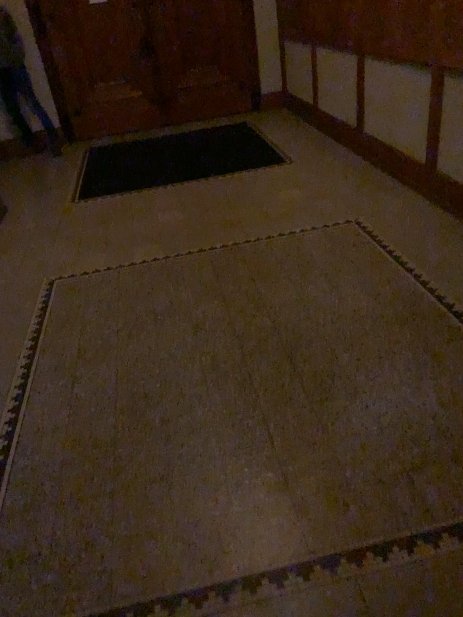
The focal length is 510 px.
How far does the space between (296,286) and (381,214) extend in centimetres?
110

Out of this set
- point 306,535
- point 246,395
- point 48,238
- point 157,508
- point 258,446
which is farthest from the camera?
point 48,238

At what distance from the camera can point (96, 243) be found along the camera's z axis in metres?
3.77

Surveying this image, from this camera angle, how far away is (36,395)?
235cm

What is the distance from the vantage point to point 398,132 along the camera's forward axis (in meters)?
3.94

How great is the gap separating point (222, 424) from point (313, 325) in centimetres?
76

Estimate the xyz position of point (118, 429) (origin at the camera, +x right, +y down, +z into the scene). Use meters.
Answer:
(-0.46, 0.52, 2.08)

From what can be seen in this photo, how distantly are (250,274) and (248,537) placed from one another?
5.62 ft

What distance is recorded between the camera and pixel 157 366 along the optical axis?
240cm

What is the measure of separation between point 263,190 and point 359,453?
2.88 metres

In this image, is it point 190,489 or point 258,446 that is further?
point 258,446

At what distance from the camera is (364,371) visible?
2188 millimetres

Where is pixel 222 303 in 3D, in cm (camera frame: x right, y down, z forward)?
(-5, 1, 281)

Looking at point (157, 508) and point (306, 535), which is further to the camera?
point (157, 508)

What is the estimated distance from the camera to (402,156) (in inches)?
154

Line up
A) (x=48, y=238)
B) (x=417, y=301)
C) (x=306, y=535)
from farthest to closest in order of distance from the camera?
(x=48, y=238) > (x=417, y=301) > (x=306, y=535)

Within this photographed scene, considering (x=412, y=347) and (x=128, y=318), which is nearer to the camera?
(x=412, y=347)

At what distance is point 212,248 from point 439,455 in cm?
208

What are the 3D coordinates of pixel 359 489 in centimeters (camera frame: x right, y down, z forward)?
(43, 62, 170)

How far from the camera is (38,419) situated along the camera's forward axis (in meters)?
2.20

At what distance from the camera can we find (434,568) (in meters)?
1.43

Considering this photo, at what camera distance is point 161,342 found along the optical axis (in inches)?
101

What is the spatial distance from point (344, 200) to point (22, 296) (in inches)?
94.4
